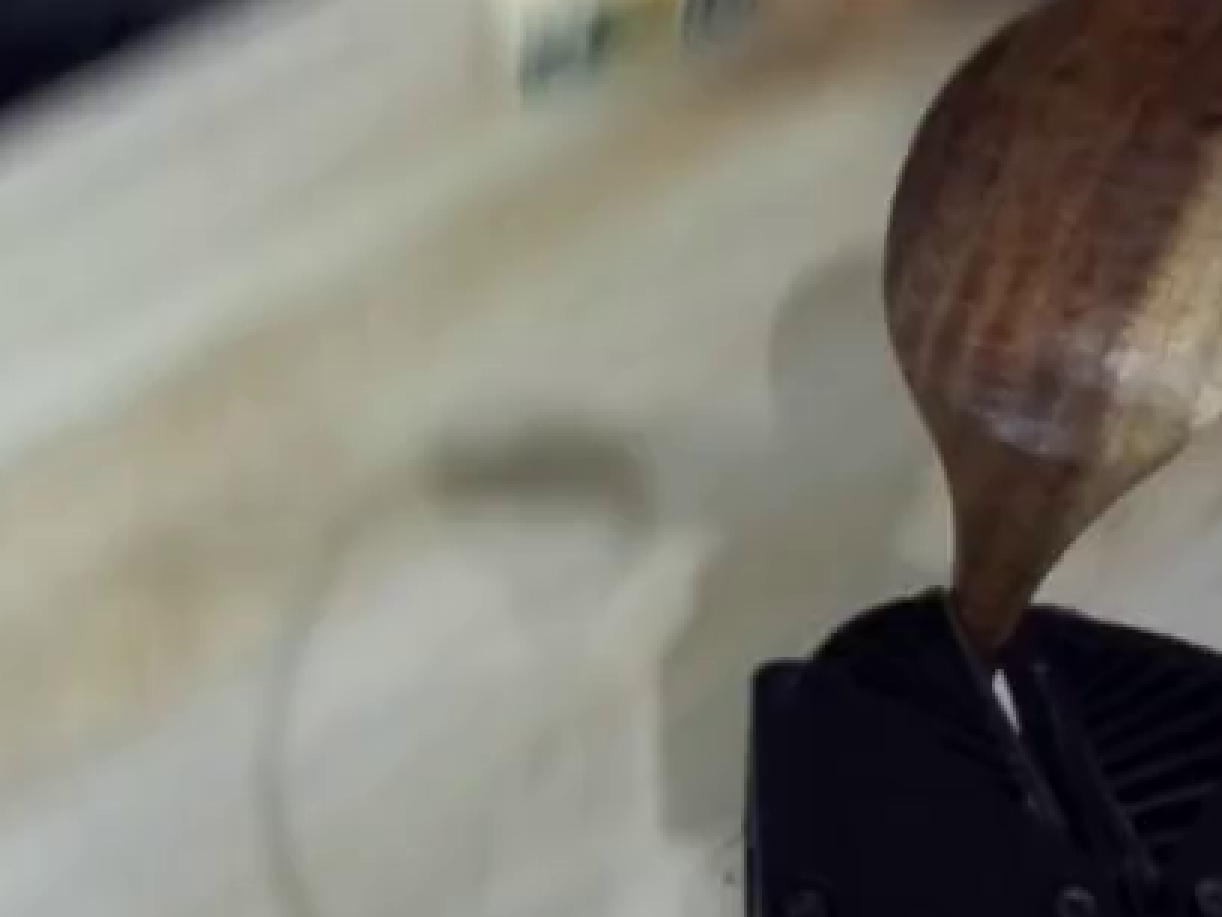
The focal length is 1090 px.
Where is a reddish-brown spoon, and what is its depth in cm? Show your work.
Position in the image: (1121, 207)
Opposite edges: (921, 128), (1218, 414)
Size in the image = sqrt((1218 - 921)^2 + (414 - 128)^2) = 412 px
Real size ≈ 6.4 cm
Distance = focal length * real size / size in the image = 1090 * 6.4 / 412 = 16.9 cm
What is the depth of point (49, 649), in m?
0.357
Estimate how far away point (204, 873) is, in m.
0.355
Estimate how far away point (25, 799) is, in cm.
35.3
